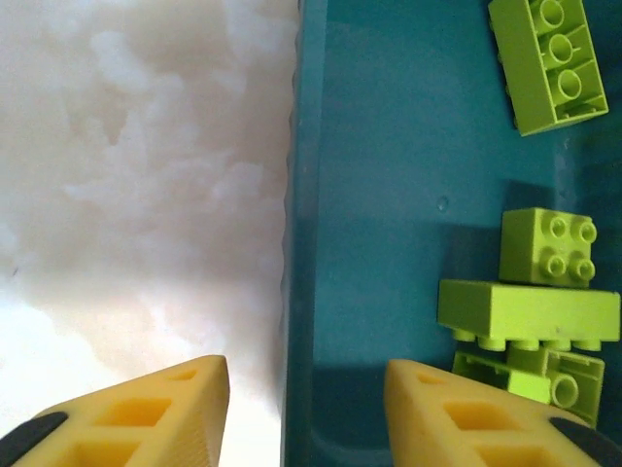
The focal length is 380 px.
Operator: Who is nearer to the camera, the spot at pixel (x=562, y=201) or the spot at pixel (x=97, y=276)?
Robot: spot at pixel (x=97, y=276)
Operator: Straight-line distance, the spot at pixel (x=235, y=188) to the spot at pixel (x=562, y=201) (m)? Leave out the unit.
Robot: 0.16
Operator: From where the camera stands, is the spot at pixel (x=198, y=134) or the spot at pixel (x=459, y=391) closer?
Robot: spot at pixel (x=459, y=391)
Operator: The spot at pixel (x=473, y=219) — depth (m)? Leave out the unit.
Robot: 0.17
